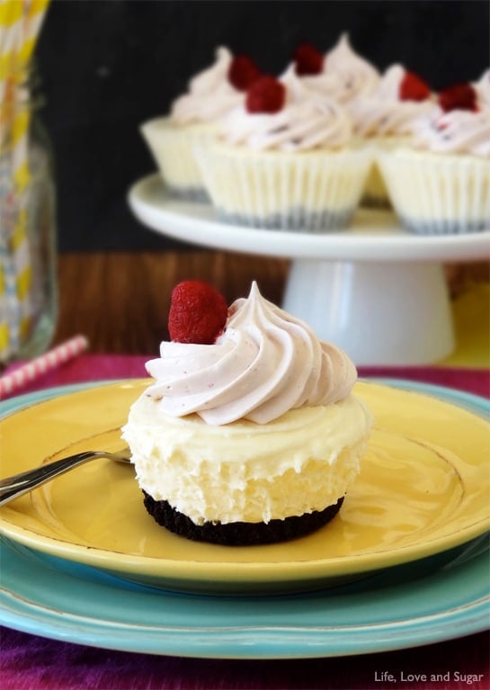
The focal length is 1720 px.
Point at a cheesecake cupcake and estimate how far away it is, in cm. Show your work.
Position in the image: (245, 424)
Opposite edges: (208, 285), (265, 542)
Size in pixels = sqrt((265 - 208)^2 + (542 - 285)^2) = 263 px
Actual size ≈ 7.2 cm
Distance from the camera = focal length * actual size / size in pixels = 1720 * 7.2 / 263 = 47.1 cm
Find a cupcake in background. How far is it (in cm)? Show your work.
Position in the image: (286, 160)
Opposite edges: (207, 144), (365, 178)
Size in pixels = sqrt((365 - 207)^2 + (178 - 144)^2) = 162 px
Actual size ≈ 7.3 cm
Distance from the camera = focal length * actual size / size in pixels = 1720 * 7.3 / 162 = 77.5 cm
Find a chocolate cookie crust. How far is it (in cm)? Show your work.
Position in the image: (240, 527)
Opposite edges: (150, 515), (332, 518)
Size in pixels = sqrt((332 - 150)^2 + (518 - 515)^2) = 182 px
Actual size ≈ 5.0 cm
Distance from the camera = focal length * actual size / size in pixels = 1720 * 5.0 / 182 = 47.3 cm
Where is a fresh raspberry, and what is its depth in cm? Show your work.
Position in the image: (196, 313)
Opposite edges: (196, 281), (196, 344)
Size in pixels = 344 - 281 = 63 px
Actual size ≈ 1.8 cm
Distance from the camera = focal length * actual size / size in pixels = 1720 * 1.8 / 63 = 49.1 cm
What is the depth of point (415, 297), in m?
0.776
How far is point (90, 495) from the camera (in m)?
0.497
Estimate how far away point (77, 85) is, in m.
1.004
